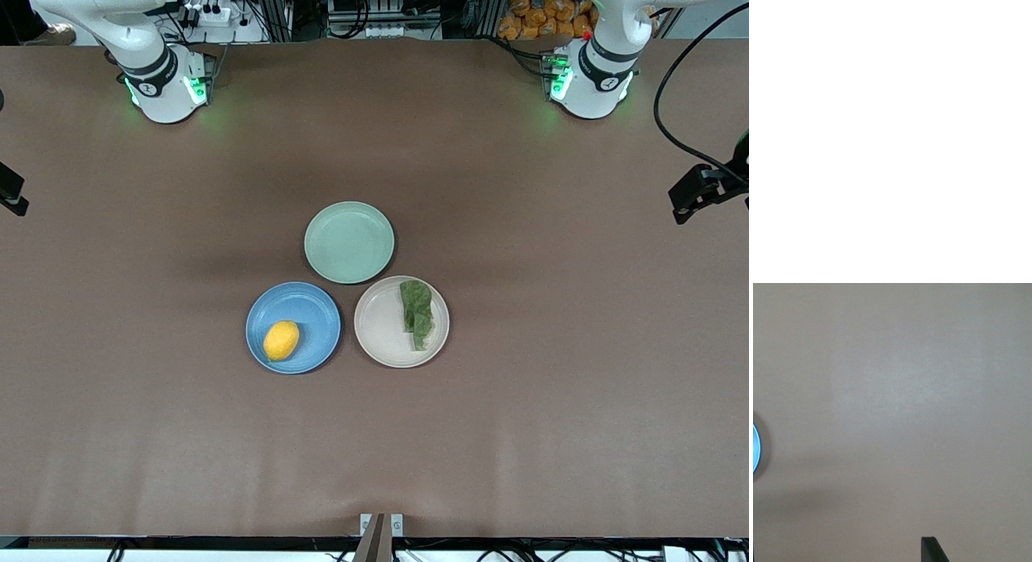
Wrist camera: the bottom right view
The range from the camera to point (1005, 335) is 26.4 inches.
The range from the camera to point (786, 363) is 24.3 inches.
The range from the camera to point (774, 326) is 24.1 inches.
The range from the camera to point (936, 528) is 26.0 inches.
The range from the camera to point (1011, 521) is 26.7 inches.
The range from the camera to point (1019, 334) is 26.5 inches.
